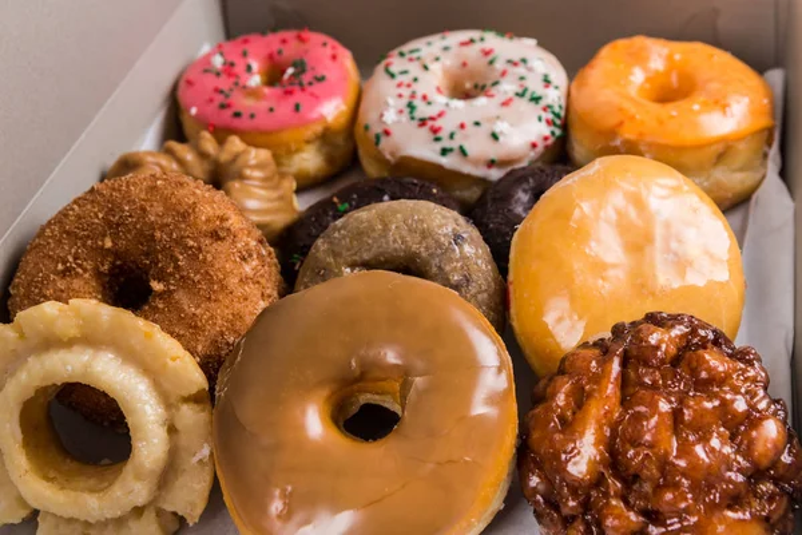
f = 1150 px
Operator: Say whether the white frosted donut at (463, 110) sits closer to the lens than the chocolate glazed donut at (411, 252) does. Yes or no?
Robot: No
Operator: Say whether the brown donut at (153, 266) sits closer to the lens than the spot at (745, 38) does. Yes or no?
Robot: Yes
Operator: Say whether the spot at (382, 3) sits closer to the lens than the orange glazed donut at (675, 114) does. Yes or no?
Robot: No
